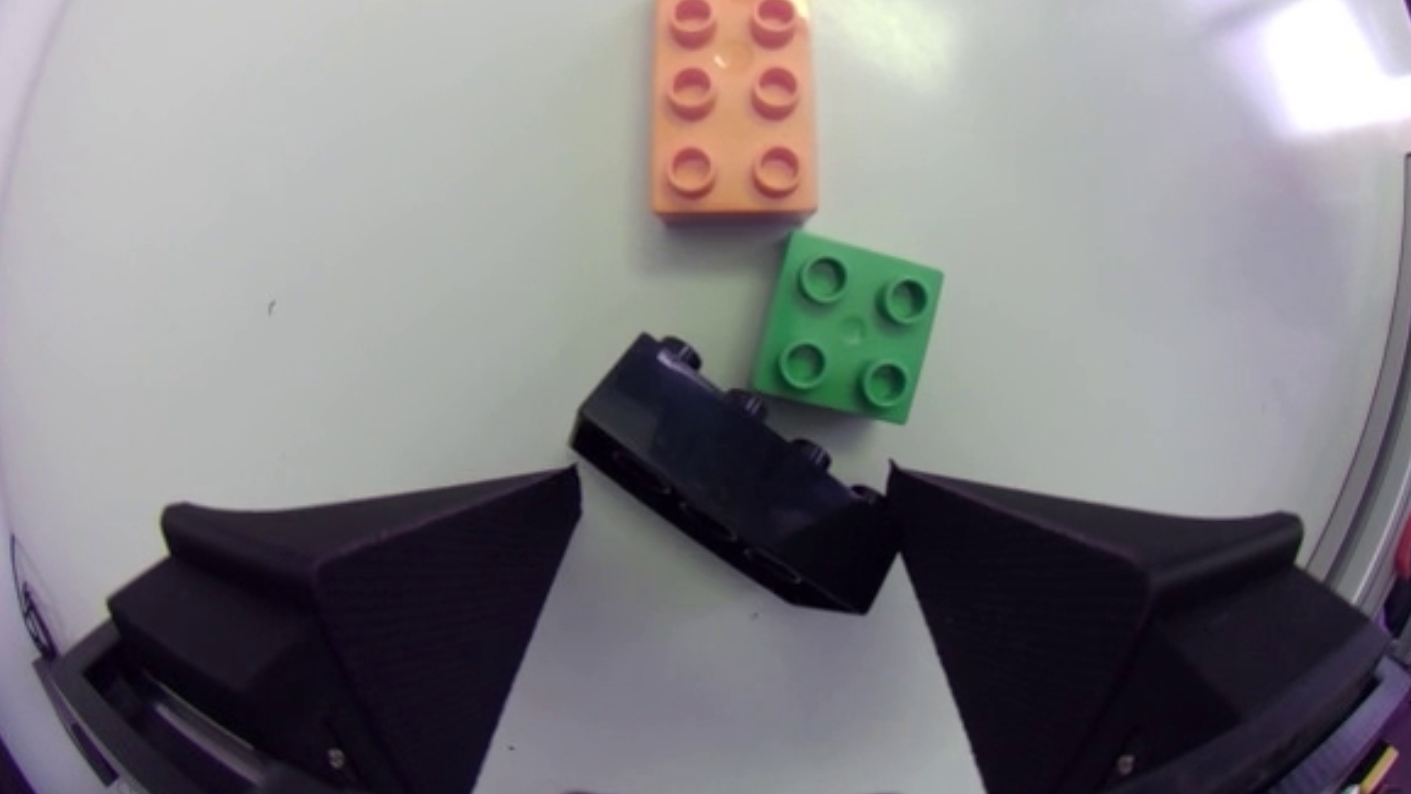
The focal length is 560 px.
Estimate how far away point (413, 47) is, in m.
0.12
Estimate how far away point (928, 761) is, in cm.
13.2
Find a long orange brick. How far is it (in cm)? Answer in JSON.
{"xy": [740, 74], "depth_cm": 9.9}
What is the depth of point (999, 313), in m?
0.12
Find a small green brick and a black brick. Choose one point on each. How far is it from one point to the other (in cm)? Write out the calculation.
Small green brick: at (848, 326), depth ~ 10.3 cm
Black brick: at (706, 467), depth ~ 9.6 cm
Offset in the image plane ~ 3.6 cm
Depth offset = 10.3 - 9.6 = 0.7 cm
Distance = sqrt(offset in the image plane**2 + depth offset**2) = sqrt(3.6**2 + 0.7**2) = 3.7 cm
